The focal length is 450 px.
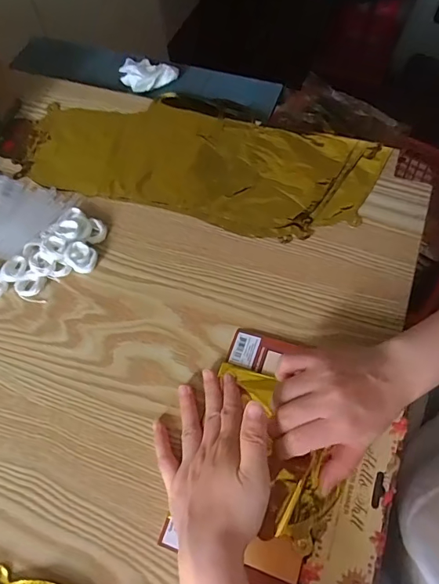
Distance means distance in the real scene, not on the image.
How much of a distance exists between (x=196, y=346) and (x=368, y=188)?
0.876 ft

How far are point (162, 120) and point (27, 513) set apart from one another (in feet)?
1.509

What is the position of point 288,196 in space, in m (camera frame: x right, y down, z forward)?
(0.076, -0.106, 0.494)

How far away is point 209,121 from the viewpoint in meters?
0.573

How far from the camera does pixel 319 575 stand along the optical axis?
0.331 m

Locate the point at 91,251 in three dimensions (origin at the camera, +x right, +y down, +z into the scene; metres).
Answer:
(-0.136, -0.043, 0.474)

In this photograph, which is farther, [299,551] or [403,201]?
[403,201]

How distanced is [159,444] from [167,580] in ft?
0.326

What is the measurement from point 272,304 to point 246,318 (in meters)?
0.031

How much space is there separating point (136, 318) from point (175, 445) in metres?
0.131

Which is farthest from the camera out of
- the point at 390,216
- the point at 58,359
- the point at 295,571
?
the point at 390,216

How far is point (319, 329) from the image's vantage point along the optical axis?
16.81 inches

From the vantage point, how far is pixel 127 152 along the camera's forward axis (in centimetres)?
55.7

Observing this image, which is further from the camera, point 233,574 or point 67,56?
point 67,56

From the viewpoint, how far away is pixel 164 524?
14.09 inches

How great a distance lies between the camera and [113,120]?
581 millimetres

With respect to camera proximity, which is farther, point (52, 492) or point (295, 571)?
point (52, 492)

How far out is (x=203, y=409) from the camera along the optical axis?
0.398m

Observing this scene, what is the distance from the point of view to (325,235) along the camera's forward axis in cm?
47.5

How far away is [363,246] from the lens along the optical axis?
0.467m

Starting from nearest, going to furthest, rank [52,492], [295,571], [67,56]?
[295,571] < [52,492] < [67,56]

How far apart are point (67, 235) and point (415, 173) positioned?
0.779m

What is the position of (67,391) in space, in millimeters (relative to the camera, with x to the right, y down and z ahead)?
(-142, 93, 414)
